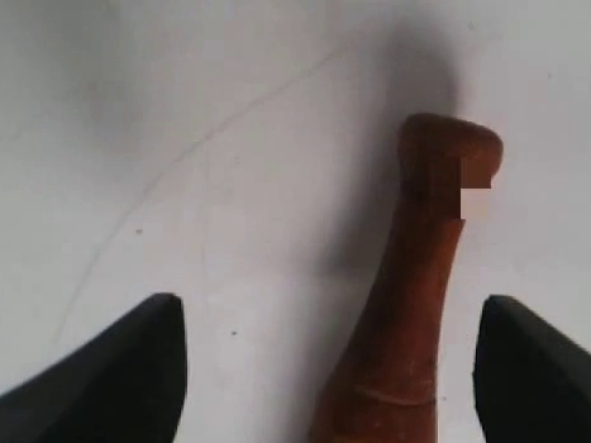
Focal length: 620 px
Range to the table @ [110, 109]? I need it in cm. It's about 15.7cm away.
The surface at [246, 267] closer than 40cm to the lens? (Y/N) Y
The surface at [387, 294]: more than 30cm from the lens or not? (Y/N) N
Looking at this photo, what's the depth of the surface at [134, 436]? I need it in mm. 96mm.
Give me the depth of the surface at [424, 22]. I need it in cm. 15.7cm from the camera.
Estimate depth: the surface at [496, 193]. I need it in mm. Roughly 165mm.
